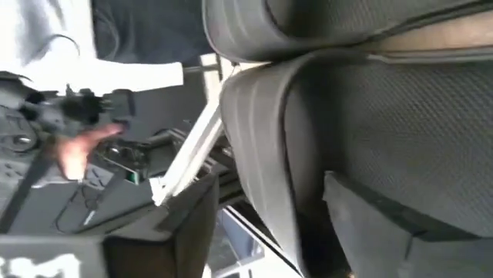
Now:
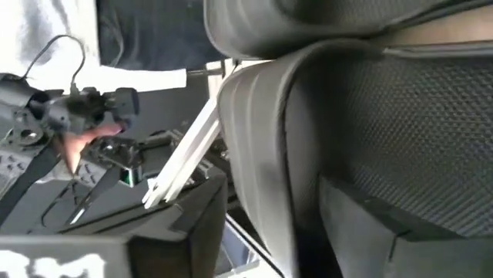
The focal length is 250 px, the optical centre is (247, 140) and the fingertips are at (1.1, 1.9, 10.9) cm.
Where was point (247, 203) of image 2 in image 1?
[253, 198]
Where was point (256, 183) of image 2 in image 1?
[261, 179]
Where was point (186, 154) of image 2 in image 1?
[192, 152]
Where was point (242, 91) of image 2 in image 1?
[243, 97]
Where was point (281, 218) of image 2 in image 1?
[284, 210]
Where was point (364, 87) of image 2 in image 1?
[357, 89]
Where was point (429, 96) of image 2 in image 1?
[419, 95]
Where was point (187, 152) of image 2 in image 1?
[193, 151]
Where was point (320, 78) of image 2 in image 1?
[315, 82]
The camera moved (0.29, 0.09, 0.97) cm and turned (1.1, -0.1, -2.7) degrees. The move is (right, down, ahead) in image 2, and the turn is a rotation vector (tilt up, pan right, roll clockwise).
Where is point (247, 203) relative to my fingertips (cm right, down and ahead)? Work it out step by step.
In image 1: (253, 198)
Lens distortion: small
Corrected for the turn = (253, 198) rotated by (-1.1, 0.1, 2.7) degrees = (251, 203)
Parallax in x = 251 - 247 = 4 px, too small to triangulate
Depth: about 12.4 cm
Right of the camera = (x - centre x) * depth / focal length = (247 - 247) * 12.4 / 250 = 0.0 cm
Down from the camera = (y - centre y) * depth / focal length = (203 - 140) * 12.4 / 250 = 3.1 cm
Offset = (right, down, depth) - fingertips = (0.0, 3.1, 12.4) - (1.1, 1.9, 10.9) = (-1.1, 1.2, 1.5) cm
Would closing now pinch that exact spot? maybe
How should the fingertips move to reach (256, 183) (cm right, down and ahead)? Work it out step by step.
In image 1: (261, 179)
Lens distortion: small
Corrected for the turn = (261, 179) rotated by (-1.1, 0.1, 2.7) degrees = (260, 185)
Parallax in x = 260 - 256 = 4 px, too small to triangulate
Depth: about 10.6 cm
Right of the camera = (x - centre x) * depth / focal length = (256 - 247) * 10.6 / 250 = 0.4 cm
Down from the camera = (y - centre y) * depth / focal length = (183 - 140) * 10.6 / 250 = 1.8 cm
Offset = (right, down, depth) - fingertips = (0.4, 1.8, 10.6) - (1.1, 1.9, 10.9) = (-0.7, -0.1, -0.3) cm
Would closing now pinch that exact spot? yes
